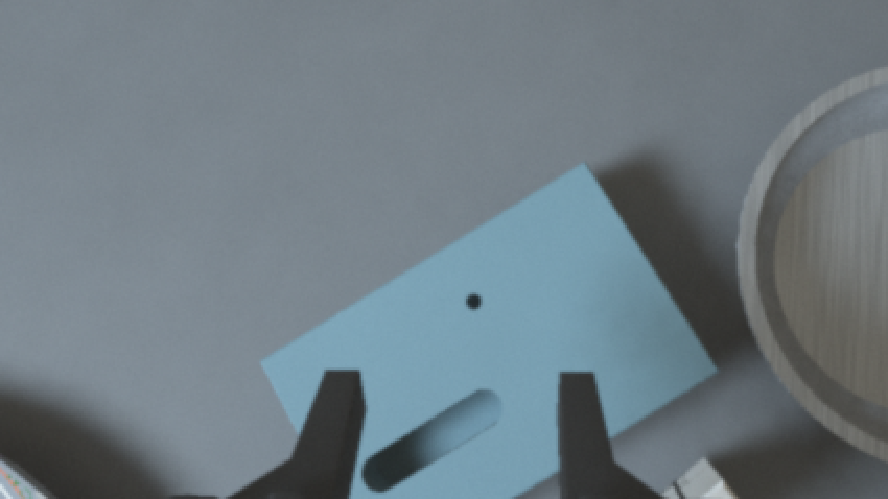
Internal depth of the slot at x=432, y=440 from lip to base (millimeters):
14
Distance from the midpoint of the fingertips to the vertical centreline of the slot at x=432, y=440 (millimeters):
22
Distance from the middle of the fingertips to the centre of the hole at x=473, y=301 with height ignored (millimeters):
19
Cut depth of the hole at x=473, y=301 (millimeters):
7
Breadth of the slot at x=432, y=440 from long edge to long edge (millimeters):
9
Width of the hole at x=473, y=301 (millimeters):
4
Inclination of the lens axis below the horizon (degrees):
78
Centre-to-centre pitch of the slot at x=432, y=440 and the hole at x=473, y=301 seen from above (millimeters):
35
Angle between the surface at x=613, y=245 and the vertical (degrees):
90
